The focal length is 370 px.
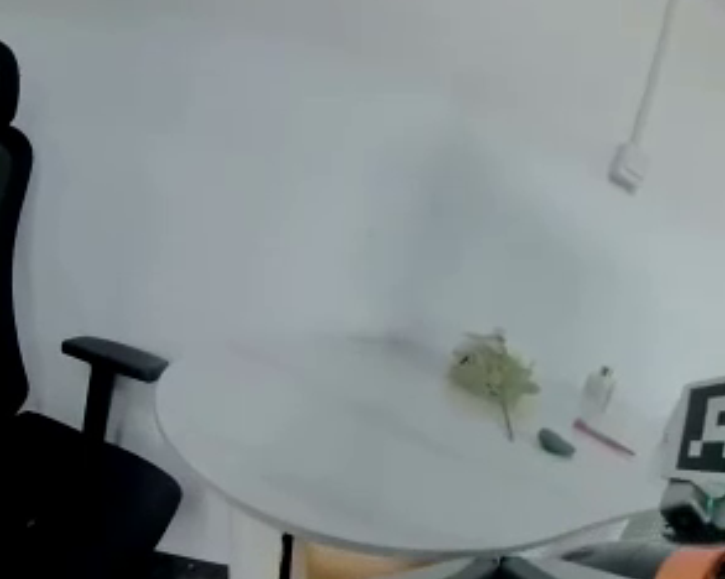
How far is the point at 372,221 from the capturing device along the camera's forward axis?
0.70 meters

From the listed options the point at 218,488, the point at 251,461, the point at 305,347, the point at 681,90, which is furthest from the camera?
the point at 681,90

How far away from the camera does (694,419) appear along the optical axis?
0.476 feet

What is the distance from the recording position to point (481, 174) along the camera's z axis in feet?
2.25

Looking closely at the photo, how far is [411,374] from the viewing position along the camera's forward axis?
0.53m

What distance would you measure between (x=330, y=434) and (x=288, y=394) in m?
0.08

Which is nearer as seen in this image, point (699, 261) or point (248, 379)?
point (248, 379)

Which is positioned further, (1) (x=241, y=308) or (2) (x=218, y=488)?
(1) (x=241, y=308)

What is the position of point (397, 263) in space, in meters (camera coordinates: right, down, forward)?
(0.061, -0.048, 0.701)

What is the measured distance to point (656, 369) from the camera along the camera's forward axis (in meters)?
0.71

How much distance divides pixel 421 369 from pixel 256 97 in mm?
548

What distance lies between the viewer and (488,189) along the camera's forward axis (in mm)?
689

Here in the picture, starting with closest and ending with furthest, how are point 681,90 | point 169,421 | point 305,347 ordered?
point 169,421 < point 305,347 < point 681,90

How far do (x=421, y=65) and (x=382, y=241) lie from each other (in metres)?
0.33

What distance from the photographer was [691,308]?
0.70m

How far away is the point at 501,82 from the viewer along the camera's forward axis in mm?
675

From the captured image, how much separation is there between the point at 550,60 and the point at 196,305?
0.81 metres

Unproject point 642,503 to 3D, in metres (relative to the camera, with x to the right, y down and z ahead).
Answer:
(0.252, 0.194, 0.240)

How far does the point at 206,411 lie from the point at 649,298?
880mm

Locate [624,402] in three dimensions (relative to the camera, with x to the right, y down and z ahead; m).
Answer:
(0.604, 0.246, 0.699)

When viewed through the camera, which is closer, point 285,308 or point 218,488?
point 218,488

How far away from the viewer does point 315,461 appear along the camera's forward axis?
249 millimetres

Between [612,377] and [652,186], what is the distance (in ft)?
1.50
